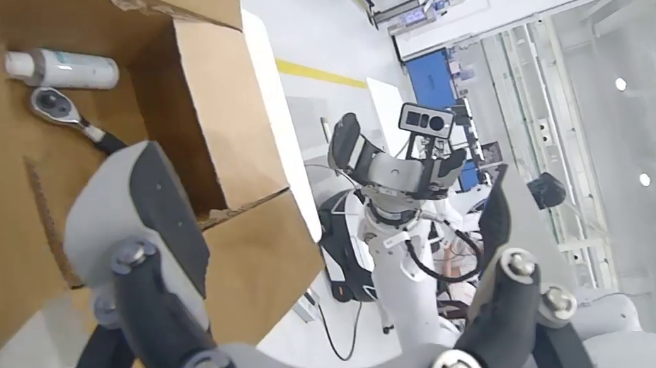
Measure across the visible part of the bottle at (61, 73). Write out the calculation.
Physical span ≈ 3.8 cm
Endpoints: (61, 88), (63, 52)
Apparent span = √((63 − 61)² + (88 − 52)²) = 36 px
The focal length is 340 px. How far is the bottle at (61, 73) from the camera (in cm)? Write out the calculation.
Depth = focal length × physical span / apparent span = 340 × 3.8 / 36 = 35.9 cm
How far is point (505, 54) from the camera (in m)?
6.40
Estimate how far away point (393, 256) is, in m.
0.46
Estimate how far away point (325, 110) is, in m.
2.96
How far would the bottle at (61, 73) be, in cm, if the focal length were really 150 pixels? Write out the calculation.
Depth = focal length × physical span / apparent span = 150 × 3.8 / 36 = 15.8 cm
